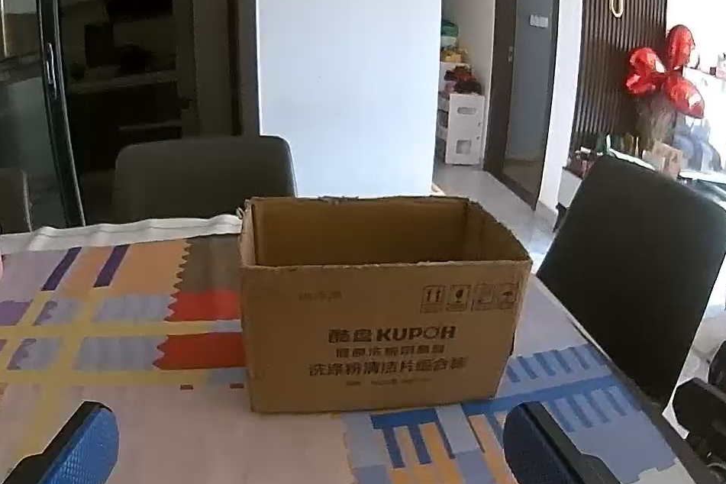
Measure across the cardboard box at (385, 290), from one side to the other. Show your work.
True size ≈ 20.2 cm
Edges: (385, 198), (387, 407)
Apparent size = √((387 - 385)² + (407 - 198)²) = 209 px
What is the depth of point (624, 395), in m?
0.40
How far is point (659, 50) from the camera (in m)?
1.97
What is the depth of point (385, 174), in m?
1.58
